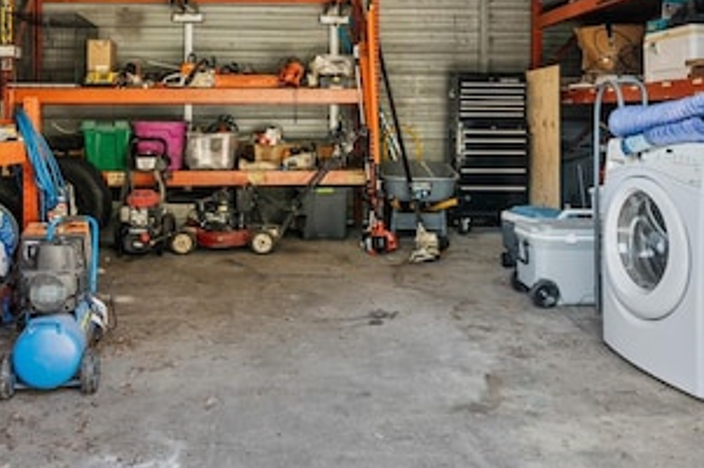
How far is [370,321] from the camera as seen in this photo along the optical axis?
413 centimetres

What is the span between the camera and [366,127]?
646 centimetres

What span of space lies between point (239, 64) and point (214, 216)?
207 cm

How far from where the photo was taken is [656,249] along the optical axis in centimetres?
351

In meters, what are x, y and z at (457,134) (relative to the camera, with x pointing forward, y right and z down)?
(7.49, 1.11, -1.09)

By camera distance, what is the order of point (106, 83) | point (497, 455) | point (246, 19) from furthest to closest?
point (246, 19) → point (106, 83) → point (497, 455)

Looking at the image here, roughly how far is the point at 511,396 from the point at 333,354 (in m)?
0.89

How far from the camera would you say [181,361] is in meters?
3.39

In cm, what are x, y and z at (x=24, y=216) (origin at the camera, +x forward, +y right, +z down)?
(453, -220, -12)

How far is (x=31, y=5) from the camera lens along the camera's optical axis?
6.77 m

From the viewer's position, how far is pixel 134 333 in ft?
12.4

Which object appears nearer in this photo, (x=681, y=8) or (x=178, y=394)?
(x=178, y=394)

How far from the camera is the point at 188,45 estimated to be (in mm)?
7300

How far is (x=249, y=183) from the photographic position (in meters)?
6.35

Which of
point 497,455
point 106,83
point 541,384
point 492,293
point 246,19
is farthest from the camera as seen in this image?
point 246,19

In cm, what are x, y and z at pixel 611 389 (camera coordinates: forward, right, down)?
(321, 111, 65)

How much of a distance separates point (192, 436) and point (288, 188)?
4.92 m

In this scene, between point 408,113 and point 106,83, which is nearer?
point 106,83

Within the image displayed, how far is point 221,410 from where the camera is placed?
9.39 ft

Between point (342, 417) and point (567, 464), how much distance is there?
825mm

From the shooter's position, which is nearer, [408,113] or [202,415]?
[202,415]

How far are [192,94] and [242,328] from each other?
9.22 feet

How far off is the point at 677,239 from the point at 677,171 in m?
0.29
